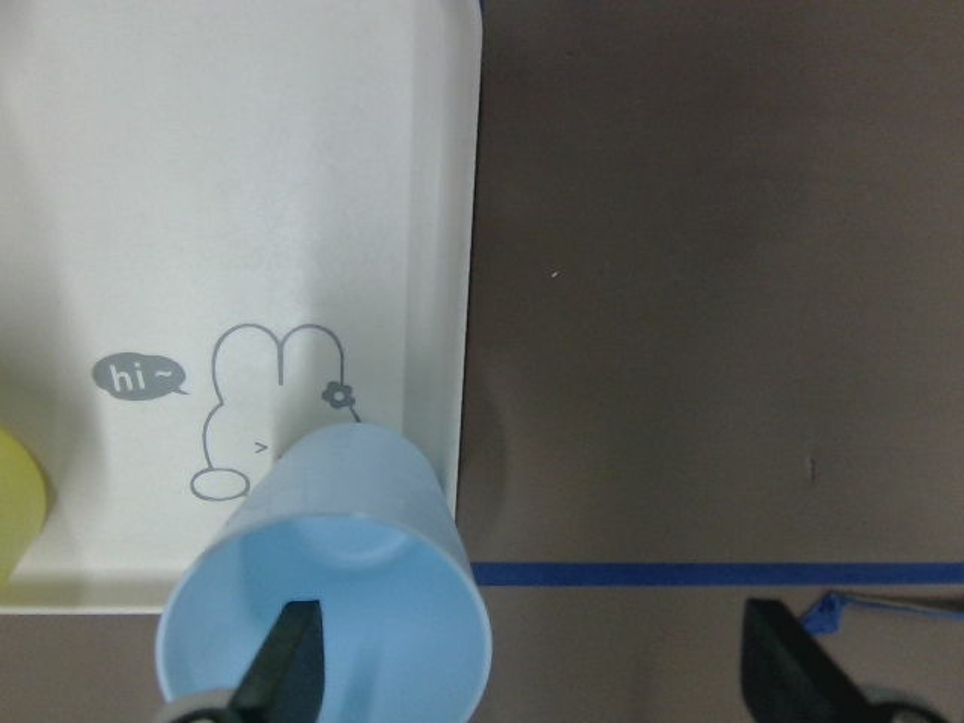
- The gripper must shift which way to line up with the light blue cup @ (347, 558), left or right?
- Left for the light blue cup @ (347, 558).
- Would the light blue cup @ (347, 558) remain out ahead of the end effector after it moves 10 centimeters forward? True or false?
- False
